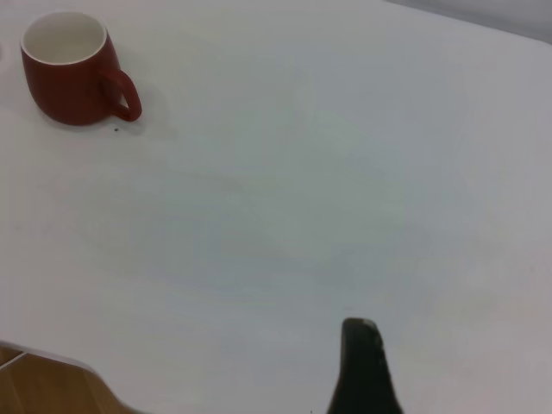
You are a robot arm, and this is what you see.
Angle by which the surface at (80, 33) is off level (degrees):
59°
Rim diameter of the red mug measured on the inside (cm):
7.8 centimeters
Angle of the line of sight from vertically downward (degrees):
32°
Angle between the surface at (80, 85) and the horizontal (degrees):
85°
